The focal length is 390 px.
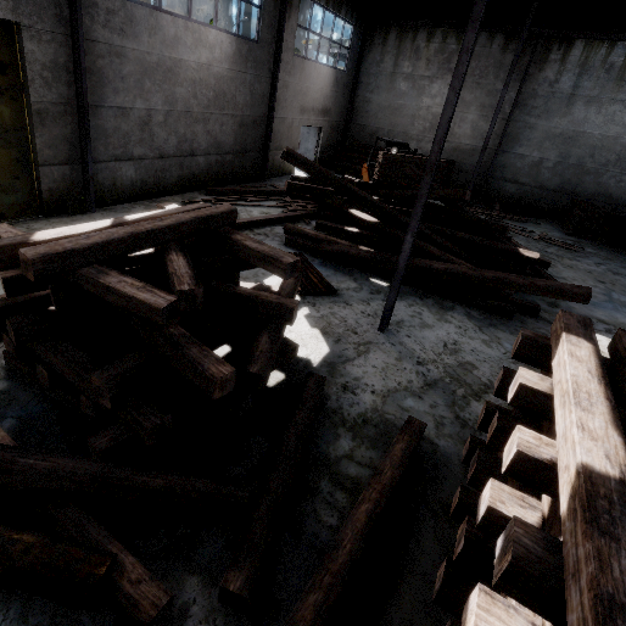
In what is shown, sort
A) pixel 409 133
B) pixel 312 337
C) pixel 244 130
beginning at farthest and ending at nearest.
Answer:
pixel 409 133 → pixel 244 130 → pixel 312 337

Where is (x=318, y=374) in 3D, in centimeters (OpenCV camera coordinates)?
(6, 79, 521)

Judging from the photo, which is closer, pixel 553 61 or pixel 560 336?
pixel 560 336

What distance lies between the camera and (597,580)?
158 centimetres

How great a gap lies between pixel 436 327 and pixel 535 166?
50.7 feet

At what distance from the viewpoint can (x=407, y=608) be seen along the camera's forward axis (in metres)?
3.30

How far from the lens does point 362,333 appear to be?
22.2 ft

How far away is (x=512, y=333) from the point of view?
25.5 ft

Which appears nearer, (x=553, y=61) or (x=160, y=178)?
(x=160, y=178)

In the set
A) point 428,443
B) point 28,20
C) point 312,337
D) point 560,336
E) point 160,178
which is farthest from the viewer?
point 160,178

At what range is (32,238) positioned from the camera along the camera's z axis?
11.7 feet

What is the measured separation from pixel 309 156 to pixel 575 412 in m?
19.8

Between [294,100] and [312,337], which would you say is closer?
[312,337]

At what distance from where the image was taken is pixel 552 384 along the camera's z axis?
3.09 meters

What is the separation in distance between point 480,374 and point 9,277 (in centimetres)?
639

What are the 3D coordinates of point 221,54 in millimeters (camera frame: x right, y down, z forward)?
(-2876, -8084, 11412)

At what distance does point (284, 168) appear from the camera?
17.4 metres

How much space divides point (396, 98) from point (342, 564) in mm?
21592

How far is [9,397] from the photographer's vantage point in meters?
4.18

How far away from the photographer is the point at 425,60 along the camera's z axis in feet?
61.1

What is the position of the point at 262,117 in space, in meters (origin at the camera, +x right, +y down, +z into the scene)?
(-1.98, -7.60, 14.49)

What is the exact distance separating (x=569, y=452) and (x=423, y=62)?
21412mm

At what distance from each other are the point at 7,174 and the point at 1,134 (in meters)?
0.82
